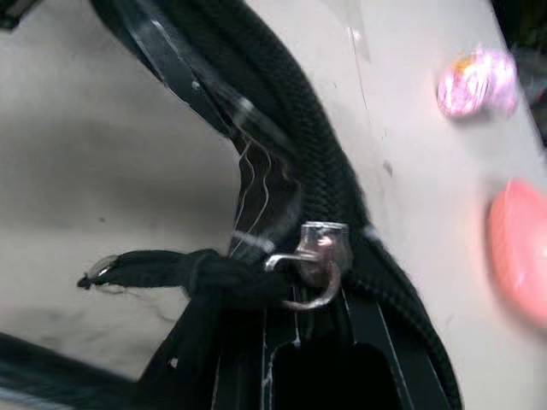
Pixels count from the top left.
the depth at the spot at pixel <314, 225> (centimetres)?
6.9cm
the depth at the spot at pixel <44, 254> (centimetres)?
13.3cm
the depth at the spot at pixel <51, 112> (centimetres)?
15.2cm
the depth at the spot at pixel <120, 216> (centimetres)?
15.4cm
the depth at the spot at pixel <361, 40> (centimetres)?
32.2cm
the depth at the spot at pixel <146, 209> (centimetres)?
16.2cm
